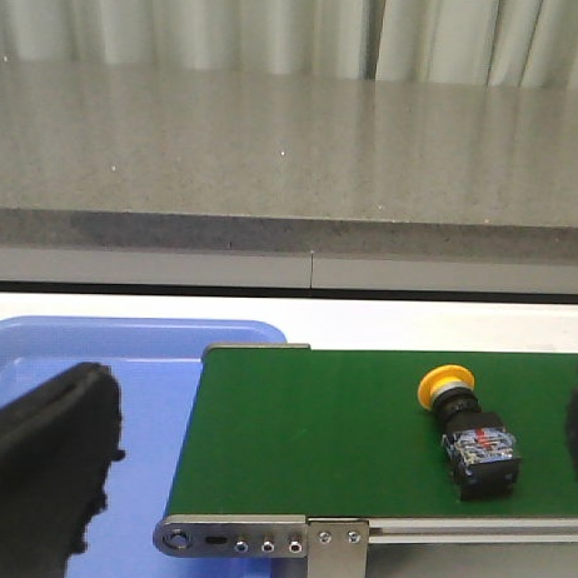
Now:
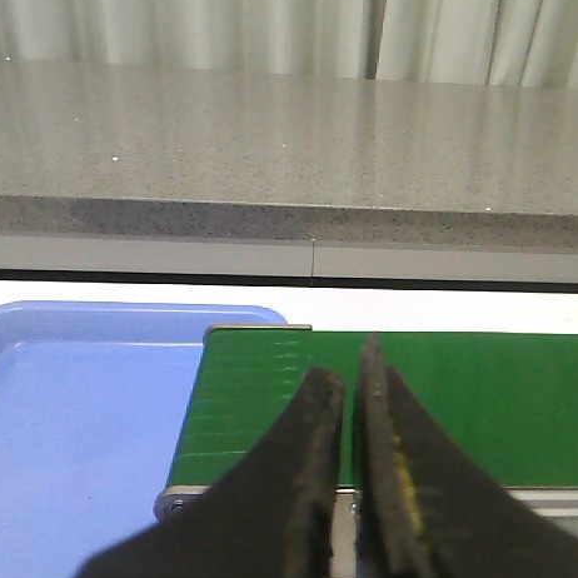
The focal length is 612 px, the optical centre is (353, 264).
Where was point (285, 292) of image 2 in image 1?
[284, 303]
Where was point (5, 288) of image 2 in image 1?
[5, 302]
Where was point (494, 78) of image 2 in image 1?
[494, 78]
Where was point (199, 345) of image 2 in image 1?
[199, 363]
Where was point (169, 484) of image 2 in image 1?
[168, 513]
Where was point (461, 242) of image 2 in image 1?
[459, 253]
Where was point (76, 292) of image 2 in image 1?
[76, 304]
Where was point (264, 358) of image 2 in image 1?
[262, 380]
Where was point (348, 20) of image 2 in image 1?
[347, 20]
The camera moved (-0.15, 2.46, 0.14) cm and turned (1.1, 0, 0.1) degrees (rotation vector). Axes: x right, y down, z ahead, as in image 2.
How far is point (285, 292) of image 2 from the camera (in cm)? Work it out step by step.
In image 1: (284, 303)
Lens distortion: small
Without the rotation = (284, 303) rotated by (-1.1, 0, -0.1) degrees = (284, 315)
Shift in y = 315 − 292 = 23 px
Pixels from centre = 315 − 264 = 51 px
Depth = (focal length × move down − pixels from centre × move ahead) / shift = (612 × 2.46 − 51 × 0.14) / 23 = (1505.52 − 7.14) / 23 = 1498.38 / 23 = 65.1 cm
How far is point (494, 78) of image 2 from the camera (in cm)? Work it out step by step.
In image 1: (494, 78)
Lens distortion: small
Without the rotation = (494, 78) rotated by (-1.1, 0, -0.1) degrees = (493, 91)
Shift in y = 91 − 78 = 13 px
Pixels from centre = 91 − 264 = -173 px
Depth = (focal length × move down − pixels from centre × move ahead) / shift = (612 × 2.46 − (-173) × 0.14) / 13 = (1505.52 − (-24.22)) / 13 = 1529.74 / 13 = 117.7 cm
